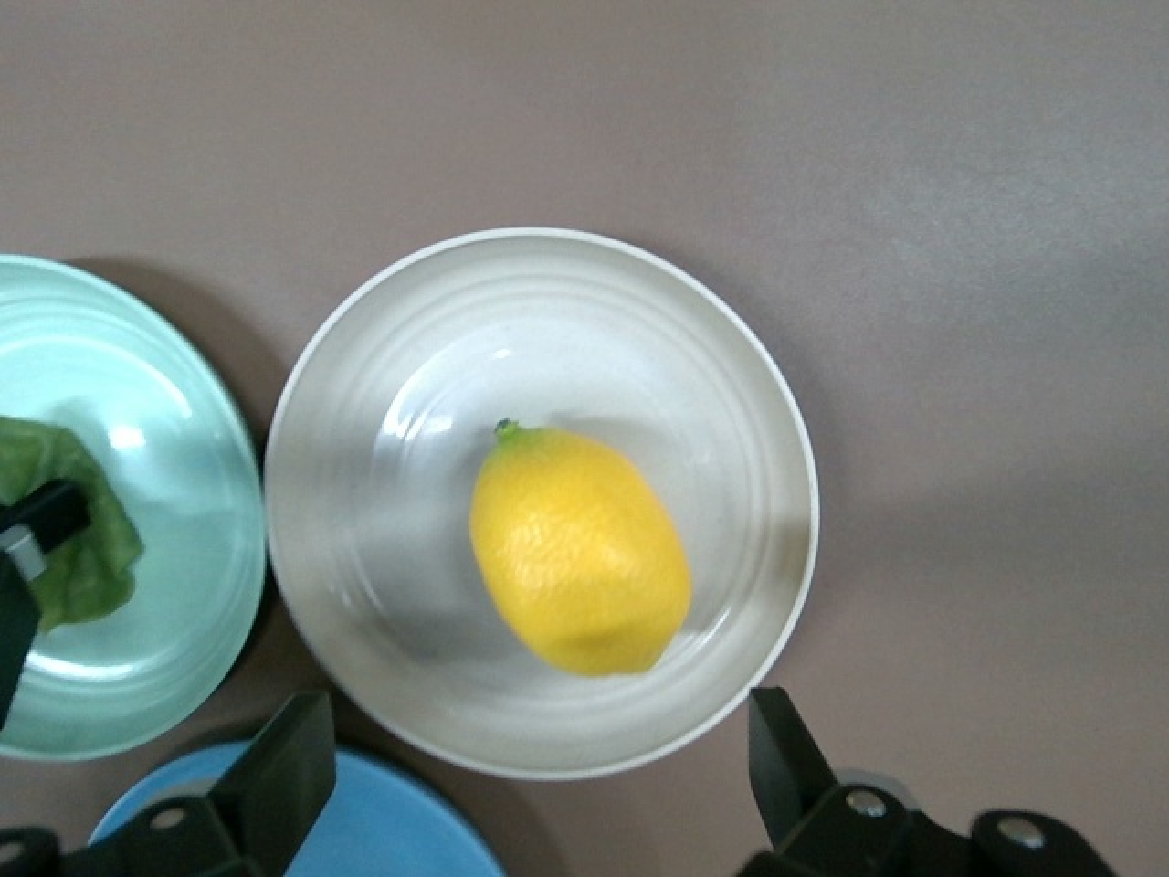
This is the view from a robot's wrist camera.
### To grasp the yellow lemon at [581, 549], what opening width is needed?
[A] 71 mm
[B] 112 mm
[A]

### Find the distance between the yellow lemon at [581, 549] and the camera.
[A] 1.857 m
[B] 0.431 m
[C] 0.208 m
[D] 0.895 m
[C]

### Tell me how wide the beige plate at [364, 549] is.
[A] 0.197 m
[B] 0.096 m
[A]

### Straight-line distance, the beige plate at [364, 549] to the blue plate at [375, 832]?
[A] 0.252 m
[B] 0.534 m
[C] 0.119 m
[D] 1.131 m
[C]

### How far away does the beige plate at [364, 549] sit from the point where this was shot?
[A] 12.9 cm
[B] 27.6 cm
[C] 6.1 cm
[B]

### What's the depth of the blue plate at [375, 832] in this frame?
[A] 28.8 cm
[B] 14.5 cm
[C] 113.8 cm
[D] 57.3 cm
[A]

